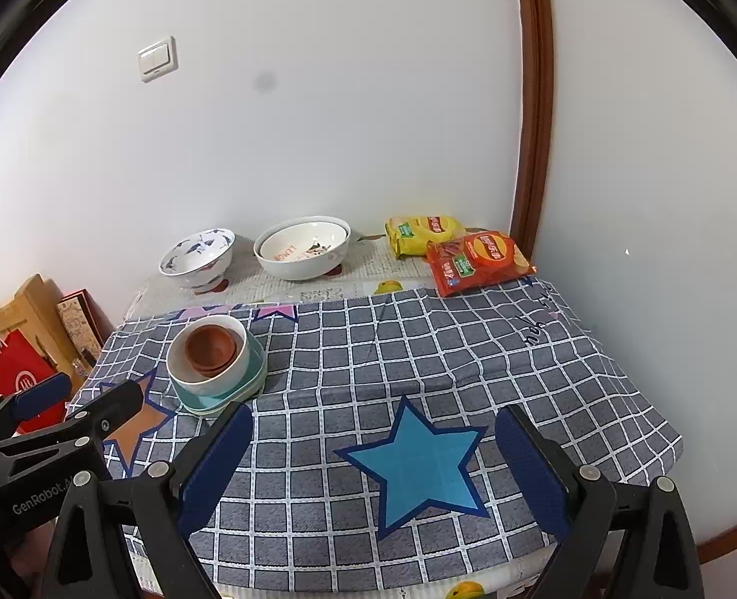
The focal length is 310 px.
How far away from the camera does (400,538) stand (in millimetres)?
236

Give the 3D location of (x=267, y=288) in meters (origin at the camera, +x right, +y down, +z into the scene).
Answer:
(-0.197, -0.023, 0.582)

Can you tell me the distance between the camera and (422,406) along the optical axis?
0.360 meters

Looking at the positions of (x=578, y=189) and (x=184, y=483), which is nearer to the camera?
(x=184, y=483)

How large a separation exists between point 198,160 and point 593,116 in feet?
2.693

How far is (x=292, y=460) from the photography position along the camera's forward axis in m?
0.313

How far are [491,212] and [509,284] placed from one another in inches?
10.85

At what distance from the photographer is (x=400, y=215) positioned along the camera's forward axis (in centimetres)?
71.0

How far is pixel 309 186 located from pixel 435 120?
315mm

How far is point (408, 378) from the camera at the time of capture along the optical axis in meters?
0.392

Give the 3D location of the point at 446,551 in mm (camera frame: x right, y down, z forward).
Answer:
(75, 243, 218)

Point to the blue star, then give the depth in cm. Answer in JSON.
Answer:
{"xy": [419, 467], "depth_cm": 29.6}

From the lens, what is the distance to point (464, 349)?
42.7cm

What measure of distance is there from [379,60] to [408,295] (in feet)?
1.602

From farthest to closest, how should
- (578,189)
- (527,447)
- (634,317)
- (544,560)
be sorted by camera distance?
(578,189) → (634,317) → (544,560) → (527,447)

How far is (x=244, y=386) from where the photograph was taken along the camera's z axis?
0.357m

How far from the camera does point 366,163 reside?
62.8 cm

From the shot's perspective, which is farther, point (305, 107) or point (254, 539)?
point (305, 107)
